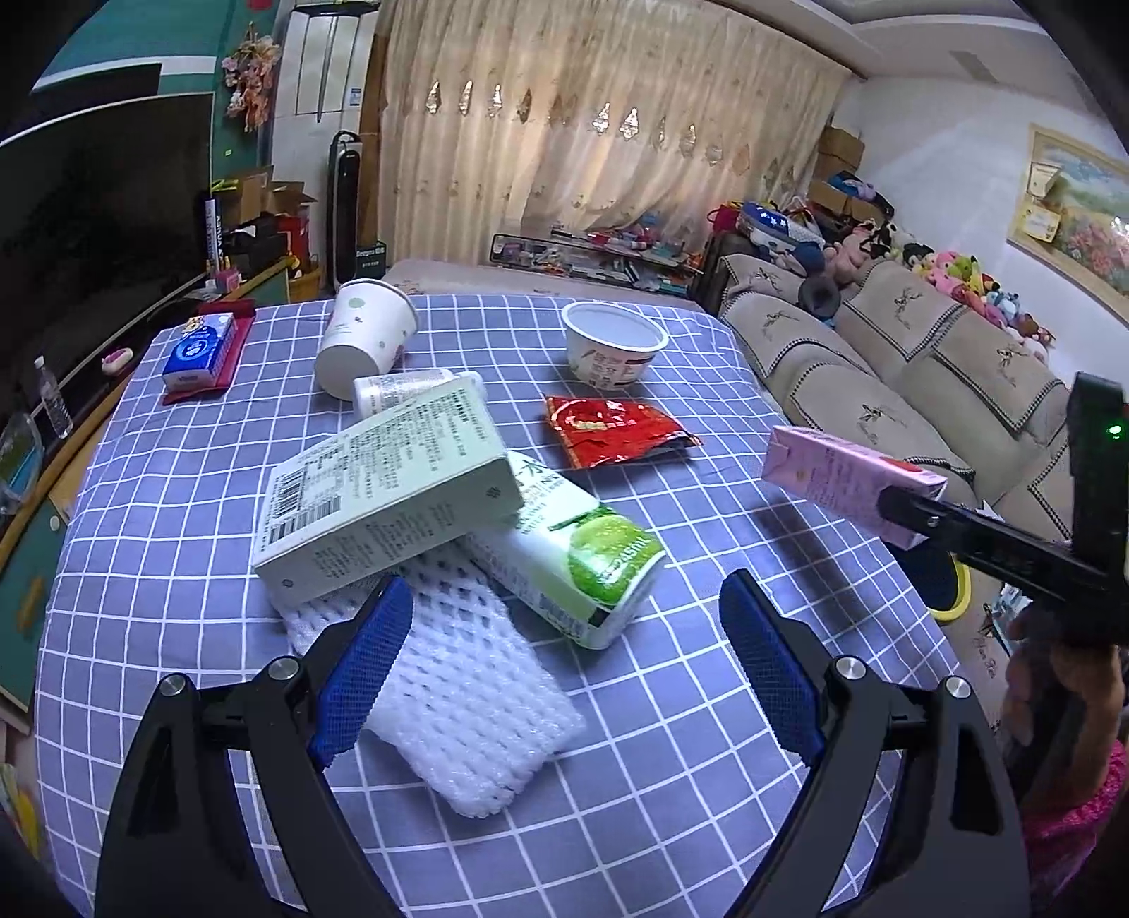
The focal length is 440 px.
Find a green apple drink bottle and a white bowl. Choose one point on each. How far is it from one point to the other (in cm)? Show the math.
Green apple drink bottle: at (572, 558), depth ≈ 16.8 cm
White bowl: at (614, 350), depth ≈ 32.7 cm
Offset across the image ≈ 13.1 cm
Depth offset = 32.7 - 16.8 = 15.9 cm
Distance = √(offset across the image² + depth offset²) = √(13.1² + 15.9²) = 20.6 cm
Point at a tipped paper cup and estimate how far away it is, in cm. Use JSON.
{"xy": [364, 332], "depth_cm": 27.3}
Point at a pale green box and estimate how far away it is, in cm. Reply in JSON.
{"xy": [389, 495], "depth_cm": 15.2}
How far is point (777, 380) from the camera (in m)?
1.560
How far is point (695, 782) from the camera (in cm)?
14.6
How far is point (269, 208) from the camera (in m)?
1.408
